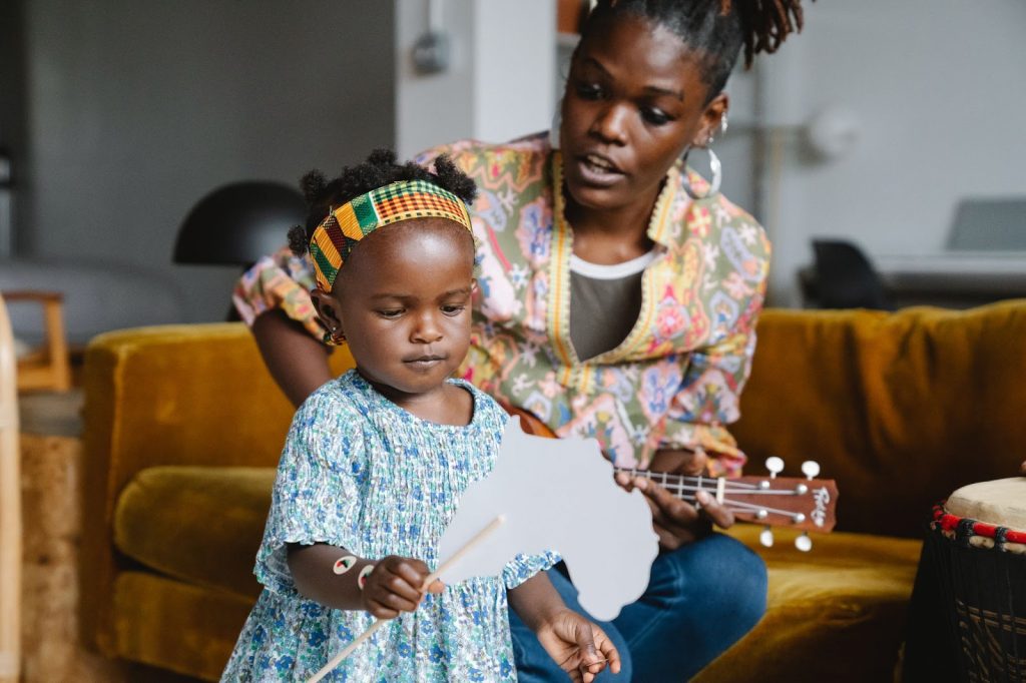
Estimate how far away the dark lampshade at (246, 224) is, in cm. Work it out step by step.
Opposite edges: (182, 220), (303, 220)
True size ≈ 32.9 cm
Size in pixels = 303 − 182 = 121 px
Focal length ≈ 1130 px
Depth = focal length × true size / size in pixels = 1130 × 32.9 / 121 = 307.2 cm
